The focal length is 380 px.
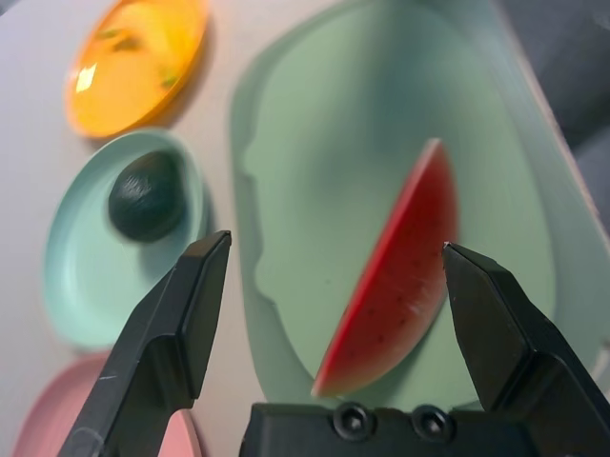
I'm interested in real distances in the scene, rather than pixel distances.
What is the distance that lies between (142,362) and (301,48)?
0.318 m

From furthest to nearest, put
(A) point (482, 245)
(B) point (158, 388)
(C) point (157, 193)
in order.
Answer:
1. (C) point (157, 193)
2. (A) point (482, 245)
3. (B) point (158, 388)

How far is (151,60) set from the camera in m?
0.417

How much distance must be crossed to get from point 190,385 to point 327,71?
0.920 ft

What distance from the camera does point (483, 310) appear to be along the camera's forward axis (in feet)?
0.317

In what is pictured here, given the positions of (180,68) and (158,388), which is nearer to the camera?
(158,388)

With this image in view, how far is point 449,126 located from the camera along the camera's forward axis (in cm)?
24.7

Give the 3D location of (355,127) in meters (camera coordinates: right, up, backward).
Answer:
(0.038, 0.077, -0.281)

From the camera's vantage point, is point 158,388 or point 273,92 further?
point 273,92

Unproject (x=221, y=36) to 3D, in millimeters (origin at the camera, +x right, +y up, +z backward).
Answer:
(-85, 197, -380)

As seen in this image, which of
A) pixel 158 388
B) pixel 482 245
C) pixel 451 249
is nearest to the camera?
pixel 158 388

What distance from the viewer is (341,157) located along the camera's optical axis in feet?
0.913

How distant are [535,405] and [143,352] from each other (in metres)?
0.083

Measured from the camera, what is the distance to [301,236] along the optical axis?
0.274 meters

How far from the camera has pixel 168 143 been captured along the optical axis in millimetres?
347

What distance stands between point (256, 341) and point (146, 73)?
0.325 m

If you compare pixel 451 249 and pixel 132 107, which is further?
pixel 132 107

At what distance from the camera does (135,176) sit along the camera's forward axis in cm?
29.8

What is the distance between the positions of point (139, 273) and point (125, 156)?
0.387ft

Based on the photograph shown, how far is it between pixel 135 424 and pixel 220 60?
1.206ft

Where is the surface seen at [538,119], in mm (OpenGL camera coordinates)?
(139, 66, -223)

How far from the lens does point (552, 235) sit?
0.202m

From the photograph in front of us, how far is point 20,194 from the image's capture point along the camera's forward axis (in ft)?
1.487
